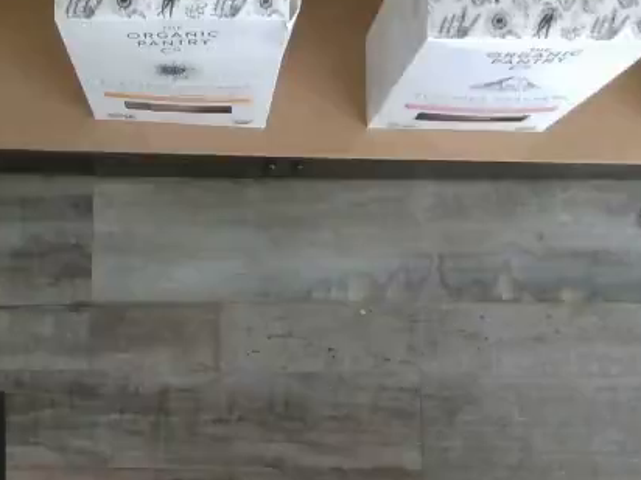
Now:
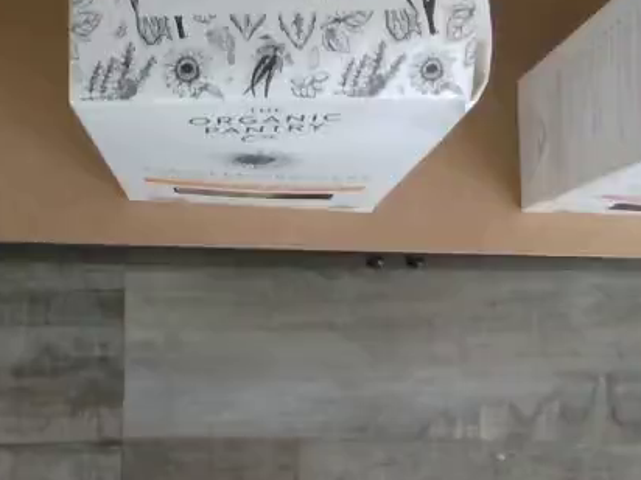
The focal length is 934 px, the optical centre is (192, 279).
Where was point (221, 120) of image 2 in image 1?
[146, 35]
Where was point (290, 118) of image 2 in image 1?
[188, 34]
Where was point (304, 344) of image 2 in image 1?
[223, 233]
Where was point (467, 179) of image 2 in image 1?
[329, 105]
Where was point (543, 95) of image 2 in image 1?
[373, 43]
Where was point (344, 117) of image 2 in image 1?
[219, 33]
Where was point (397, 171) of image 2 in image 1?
[266, 83]
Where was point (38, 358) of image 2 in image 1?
[28, 244]
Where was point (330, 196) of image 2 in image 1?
[230, 109]
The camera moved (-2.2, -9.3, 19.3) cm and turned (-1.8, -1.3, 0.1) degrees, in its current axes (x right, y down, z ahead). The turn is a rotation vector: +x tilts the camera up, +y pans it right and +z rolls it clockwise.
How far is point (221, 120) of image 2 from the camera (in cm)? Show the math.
Same point in image 1: (146, 35)
Lens distortion: small
Corrected for the turn = (146, 35) rotated by (1.8, 1.3, -0.1) degrees = (166, 4)
Parallax in y = 4 - 120 = -116 px
Pixels from centre = 4 - 279 = -275 px
Depth = (focal length * move down - pixels from centre * move ahead) / parallax = (934 * (-9.3) - (-275) * 19.3) / (-116) = (-8686.2 - (-5307.5)) / (-116) = -3378.7 / (-116) = 29.1 cm
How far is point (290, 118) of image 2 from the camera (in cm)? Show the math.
Same point in image 1: (188, 34)
Lens distortion: small
Corrected for the turn = (188, 34) rotated by (1.8, 1.3, -0.1) degrees = (209, 2)
Parallax in y = 2 - 118 = -116 px
Pixels from centre = 2 - 279 = -277 px
Depth = (focal length * move down - pixels from centre * move ahead) / parallax = (934 * (-9.3) - (-277) * 19.3) / (-116) = (-8686.2 - (-5346.1)) / (-116) = -3340.1 / (-116) = 28.8 cm
